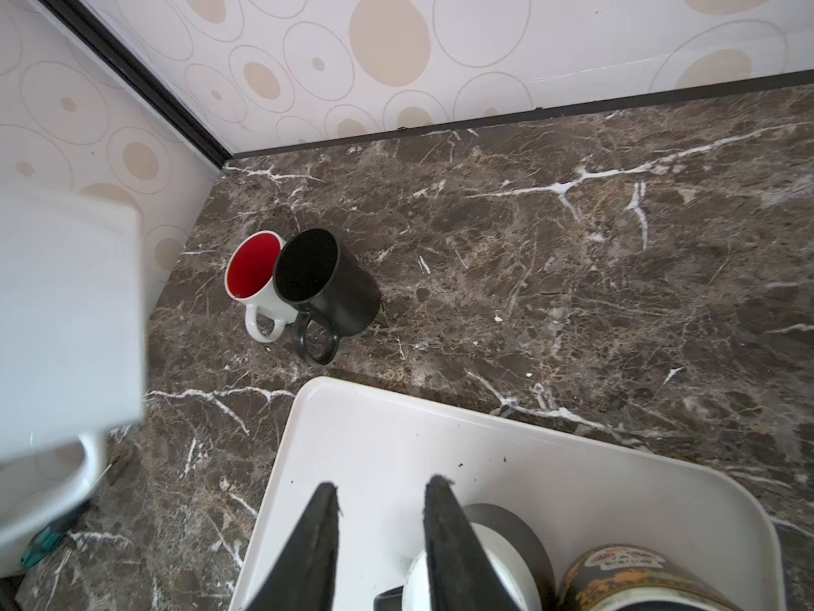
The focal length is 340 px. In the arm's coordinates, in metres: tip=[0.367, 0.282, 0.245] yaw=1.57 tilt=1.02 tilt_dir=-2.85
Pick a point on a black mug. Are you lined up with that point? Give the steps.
Black mug: pixel (329, 298)
Spot straight below the gripper: (498, 496)
Error right in the image ≈ -0.120 m
Error up in the image ≈ 0.159 m
Image right, in the arm's axes = (cos(yaw), sin(yaw)) = (cos(1.57), sin(1.57)) = (0.001, 1.000)
Image up, in the arm's axes = (-sin(yaw), cos(yaw)) = (-1.000, 0.001)
Move = error right × image right + error up × image up = -0.120 × (0.001, 1.000) + 0.159 × (-1.000, 0.001) = (-0.159, -0.120) m
New position = tip + move = (0.367, 0.282) + (-0.159, -0.120) = (0.208, 0.162) m
Distance to move = √((-0.159)² + (-0.120)²) = 0.199 m
Lined up (within 0.02 m)? 0.199 ≥ 0.02, so no
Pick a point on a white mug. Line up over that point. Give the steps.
White mug: pixel (255, 255)
Spot straight below the gripper: (498, 496)
Error right in the image ≈ -0.246 m
Error up in the image ≈ 0.253 m
Image right, in the arm's axes = (cos(yaw), sin(yaw)) = (cos(1.57), sin(1.57)) = (0.001, 1.000)
Image up, in the arm's axes = (-sin(yaw), cos(yaw)) = (-1.000, 0.001)
Move = error right × image right + error up × image up = -0.246 × (0.001, 1.000) + 0.253 × (-1.000, 0.001) = (-0.253, -0.246) m
New position = tip + move = (0.367, 0.282) + (-0.253, -0.246) = (0.114, 0.036) m
Distance to move = √((-0.253)² + (-0.246)²) = 0.353 m
Already lined up (within 0.02 m)? 0.353 ≥ 0.02, so no
